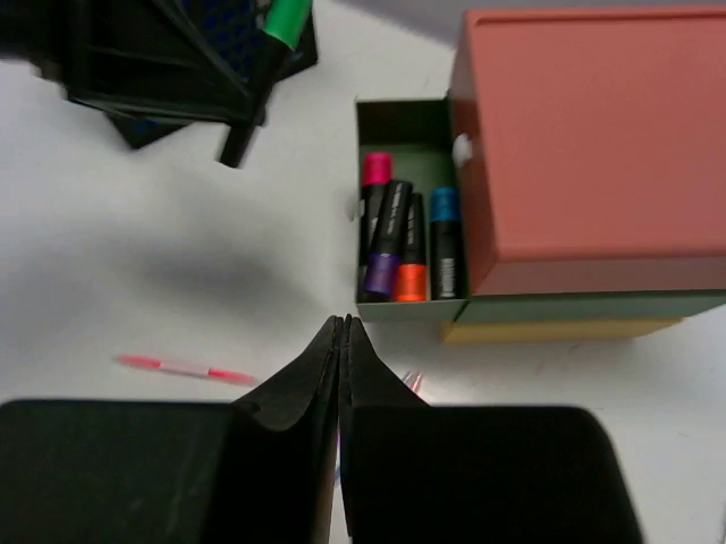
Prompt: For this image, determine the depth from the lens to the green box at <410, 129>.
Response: 40.9 centimeters

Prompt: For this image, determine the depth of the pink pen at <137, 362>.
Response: 43.4 centimeters

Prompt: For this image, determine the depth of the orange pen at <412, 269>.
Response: 37.0 centimeters

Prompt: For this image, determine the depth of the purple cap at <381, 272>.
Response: 35.9 centimeters

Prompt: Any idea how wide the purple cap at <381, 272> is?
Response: 2.4 centimeters

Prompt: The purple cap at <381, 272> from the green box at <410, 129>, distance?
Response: 14.5 centimeters

